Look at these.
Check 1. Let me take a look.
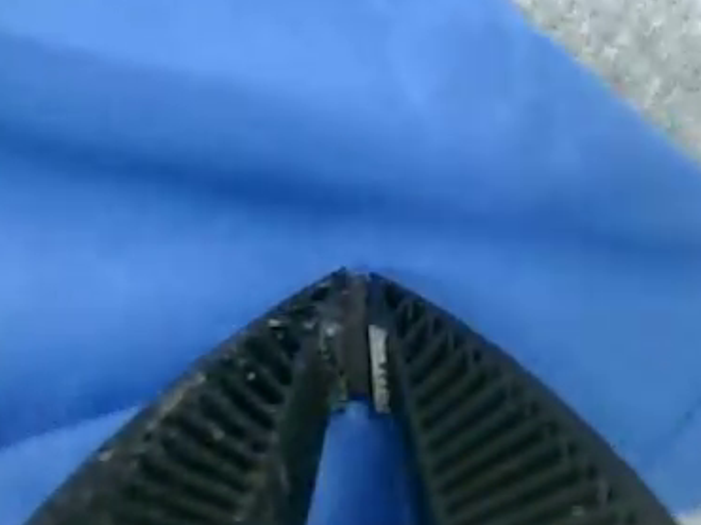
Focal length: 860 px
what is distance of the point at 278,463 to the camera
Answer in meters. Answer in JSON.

{"estimate_m": 0.099}

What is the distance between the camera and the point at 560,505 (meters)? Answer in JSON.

{"estimate_m": 0.089}

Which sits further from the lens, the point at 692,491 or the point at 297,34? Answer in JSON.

{"estimate": "point at 692,491"}

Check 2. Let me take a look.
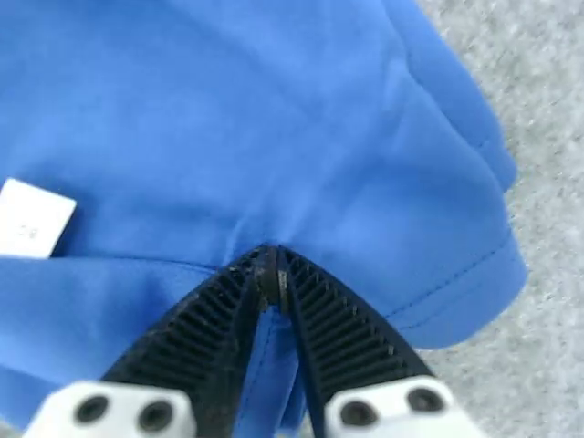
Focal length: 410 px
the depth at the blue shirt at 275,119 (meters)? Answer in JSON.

{"estimate_m": 0.129}

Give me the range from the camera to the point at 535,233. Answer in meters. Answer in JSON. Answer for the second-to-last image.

{"estimate_m": 0.139}

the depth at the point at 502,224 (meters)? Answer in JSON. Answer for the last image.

{"estimate_m": 0.146}

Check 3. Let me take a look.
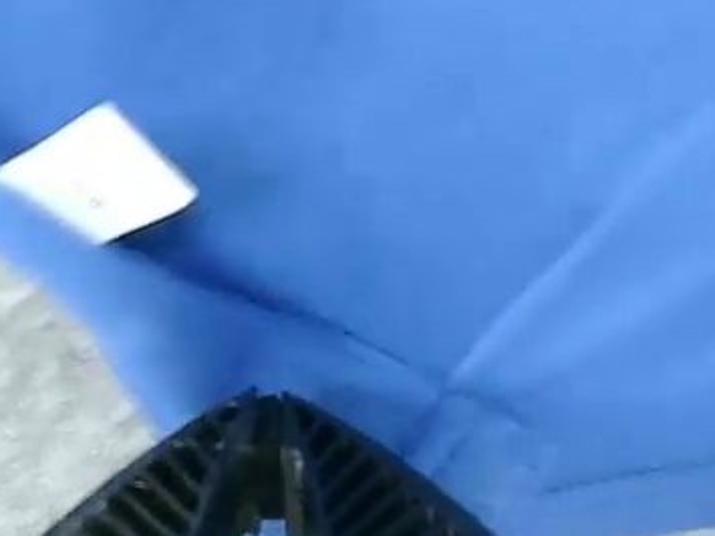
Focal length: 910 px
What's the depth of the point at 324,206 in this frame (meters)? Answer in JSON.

{"estimate_m": 0.136}

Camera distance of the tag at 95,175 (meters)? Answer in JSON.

{"estimate_m": 0.131}

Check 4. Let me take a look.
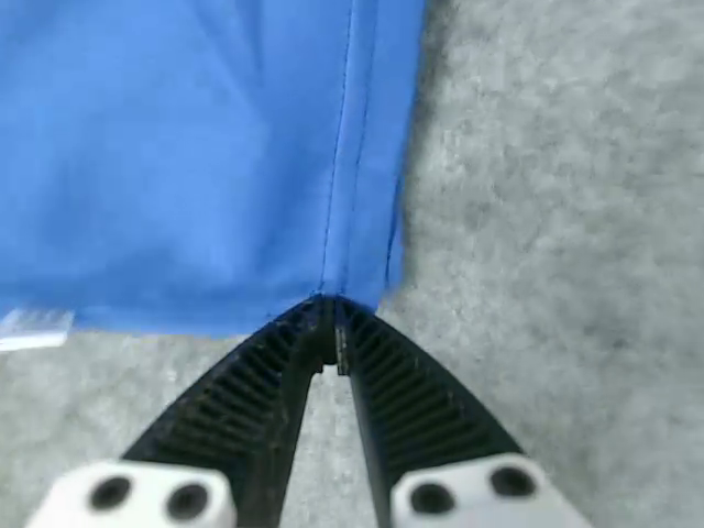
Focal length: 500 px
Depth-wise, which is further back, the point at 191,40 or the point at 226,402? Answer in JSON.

{"estimate": "point at 191,40"}

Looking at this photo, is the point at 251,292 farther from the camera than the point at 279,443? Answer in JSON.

{"estimate": true}

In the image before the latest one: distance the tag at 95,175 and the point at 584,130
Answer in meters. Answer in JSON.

{"estimate_m": 0.069}

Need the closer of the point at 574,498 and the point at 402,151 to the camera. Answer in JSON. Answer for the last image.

{"estimate": "point at 402,151"}

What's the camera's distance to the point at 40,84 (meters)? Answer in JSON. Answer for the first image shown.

{"estimate_m": 0.120}

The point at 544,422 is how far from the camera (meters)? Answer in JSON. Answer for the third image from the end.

{"estimate_m": 0.200}

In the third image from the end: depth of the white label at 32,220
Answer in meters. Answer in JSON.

{"estimate_m": 0.122}

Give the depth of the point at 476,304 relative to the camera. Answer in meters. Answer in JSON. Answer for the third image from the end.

{"estimate_m": 0.156}

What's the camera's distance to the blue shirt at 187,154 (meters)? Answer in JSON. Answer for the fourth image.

{"estimate_m": 0.130}

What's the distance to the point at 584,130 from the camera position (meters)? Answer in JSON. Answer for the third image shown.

{"estimate_m": 0.129}

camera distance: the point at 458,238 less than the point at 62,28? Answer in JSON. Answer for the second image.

{"estimate": false}

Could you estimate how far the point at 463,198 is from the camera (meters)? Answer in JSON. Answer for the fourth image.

{"estimate_m": 0.137}

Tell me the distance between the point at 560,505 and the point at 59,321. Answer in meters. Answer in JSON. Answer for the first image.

{"estimate_m": 0.076}

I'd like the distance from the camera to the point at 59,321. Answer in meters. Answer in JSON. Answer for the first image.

{"estimate_m": 0.127}

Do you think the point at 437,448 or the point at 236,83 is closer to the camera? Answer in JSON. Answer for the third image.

{"estimate": "point at 236,83"}

